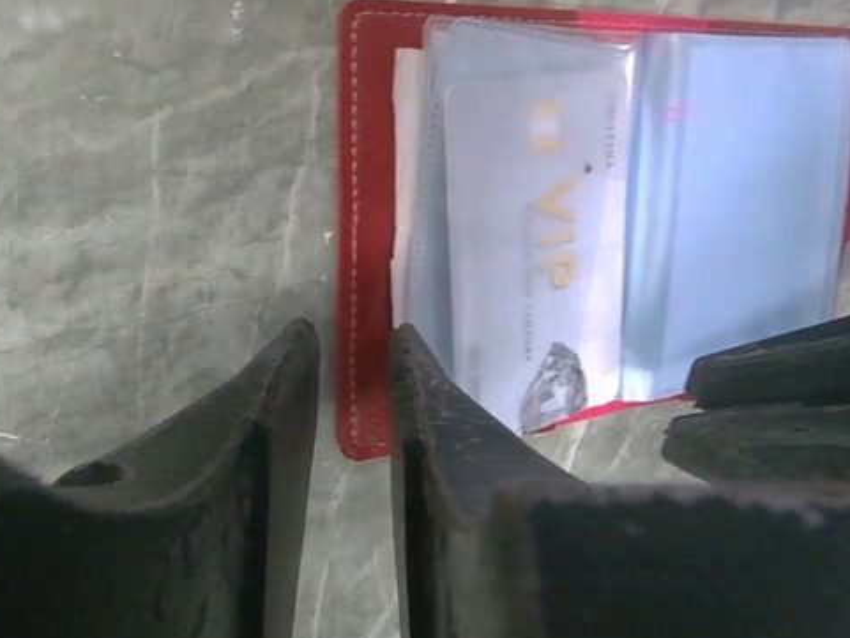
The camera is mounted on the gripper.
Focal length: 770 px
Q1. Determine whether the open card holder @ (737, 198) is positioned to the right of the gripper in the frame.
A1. yes

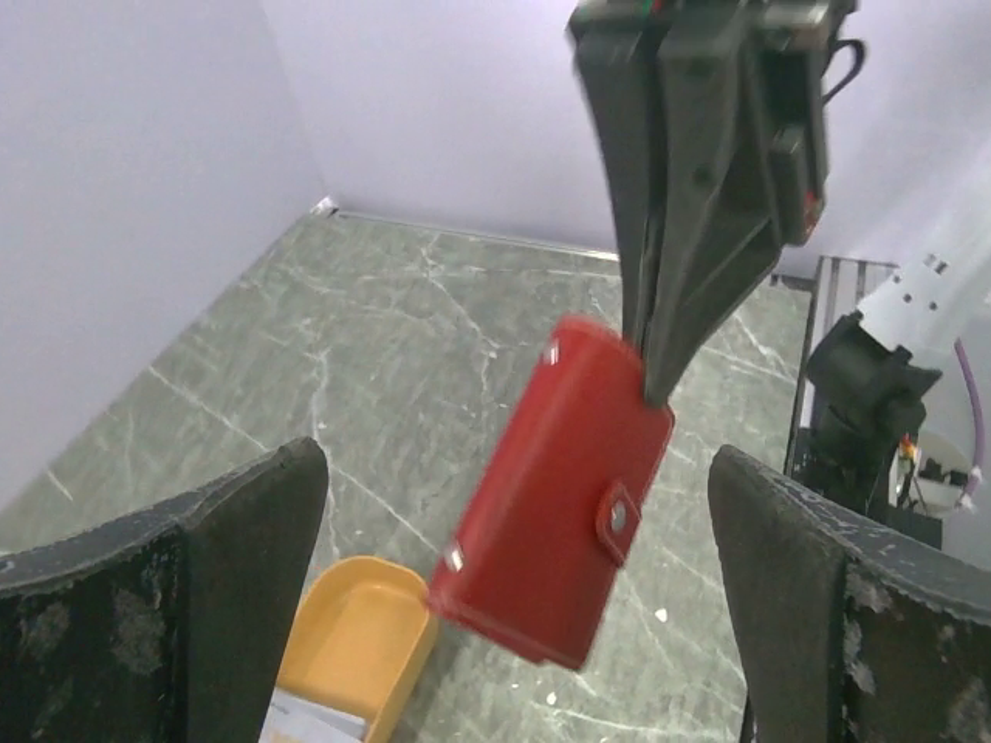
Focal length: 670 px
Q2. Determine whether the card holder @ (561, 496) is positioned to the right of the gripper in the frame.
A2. yes

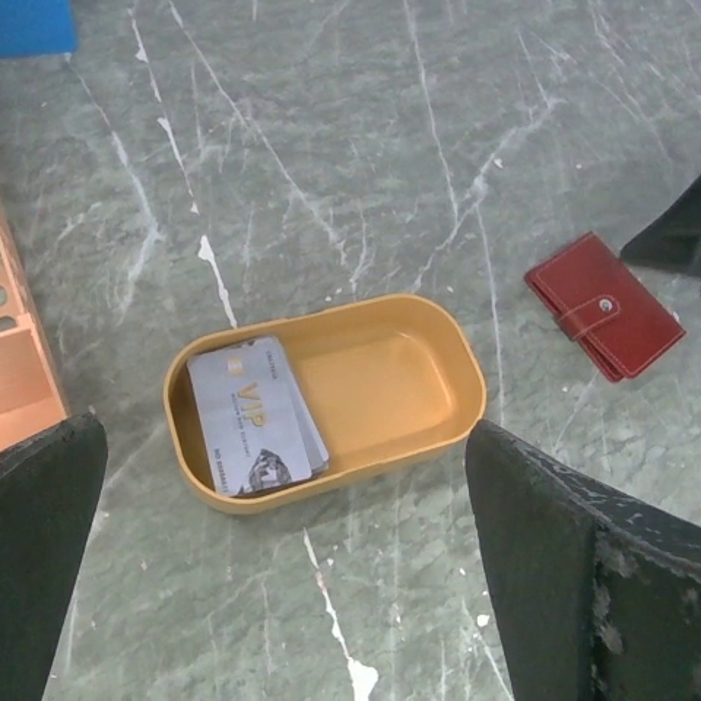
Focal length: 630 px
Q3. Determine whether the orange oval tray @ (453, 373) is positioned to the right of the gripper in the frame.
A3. yes

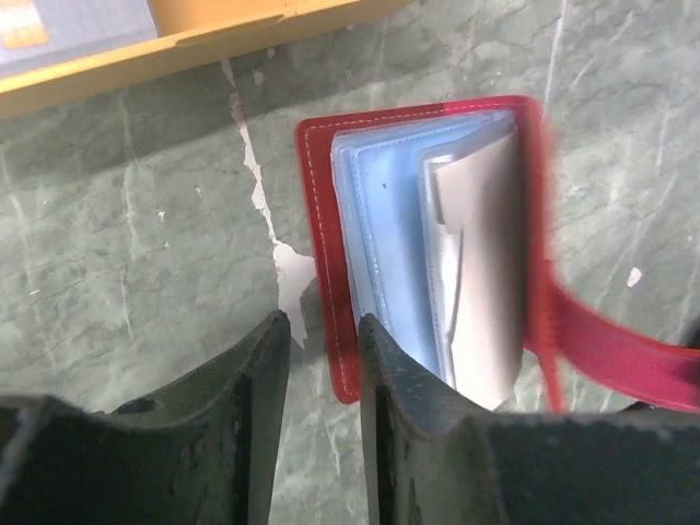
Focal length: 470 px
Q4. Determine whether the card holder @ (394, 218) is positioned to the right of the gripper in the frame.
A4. yes

